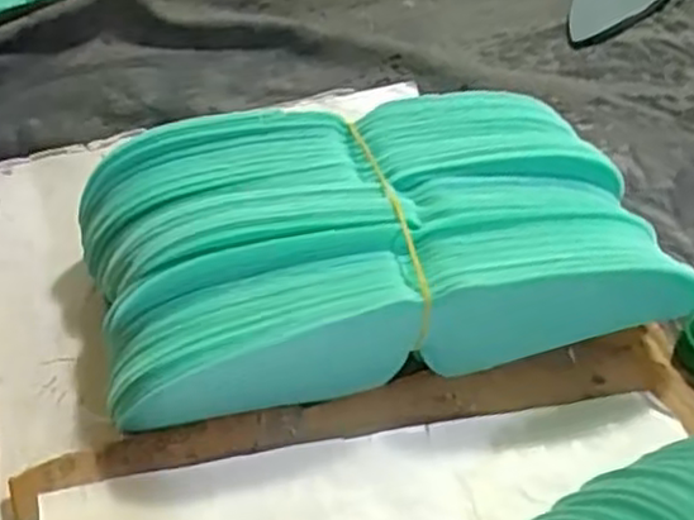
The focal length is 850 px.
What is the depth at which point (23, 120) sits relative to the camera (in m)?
0.444

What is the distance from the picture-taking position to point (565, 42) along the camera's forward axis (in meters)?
0.531

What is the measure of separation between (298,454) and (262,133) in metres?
0.137

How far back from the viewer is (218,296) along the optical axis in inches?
12.56

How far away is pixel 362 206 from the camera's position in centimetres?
34.7

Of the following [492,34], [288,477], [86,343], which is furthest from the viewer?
[492,34]

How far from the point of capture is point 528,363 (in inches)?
14.75

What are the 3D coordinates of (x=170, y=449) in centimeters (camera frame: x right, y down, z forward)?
(-7.0, 7.5, 32.7)

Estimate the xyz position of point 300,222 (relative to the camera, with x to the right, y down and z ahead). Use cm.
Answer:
(-1.9, -1.5, 33.5)

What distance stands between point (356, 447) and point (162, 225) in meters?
0.118

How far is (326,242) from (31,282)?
0.501ft

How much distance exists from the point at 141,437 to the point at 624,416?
20.2 centimetres

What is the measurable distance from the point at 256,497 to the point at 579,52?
34.1 cm

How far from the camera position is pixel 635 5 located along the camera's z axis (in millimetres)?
548

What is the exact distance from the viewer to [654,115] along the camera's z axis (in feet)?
1.609

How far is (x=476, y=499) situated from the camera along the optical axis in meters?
0.334

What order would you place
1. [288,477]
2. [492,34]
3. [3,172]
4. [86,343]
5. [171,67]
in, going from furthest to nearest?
[492,34] > [171,67] > [3,172] > [86,343] > [288,477]

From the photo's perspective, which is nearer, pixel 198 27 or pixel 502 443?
pixel 502 443

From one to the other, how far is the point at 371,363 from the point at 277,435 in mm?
48

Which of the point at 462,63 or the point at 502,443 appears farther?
the point at 462,63

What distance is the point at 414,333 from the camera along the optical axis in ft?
1.115

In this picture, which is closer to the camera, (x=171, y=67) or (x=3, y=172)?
(x=3, y=172)

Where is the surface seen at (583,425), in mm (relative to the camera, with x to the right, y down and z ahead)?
(97, 70, 364)
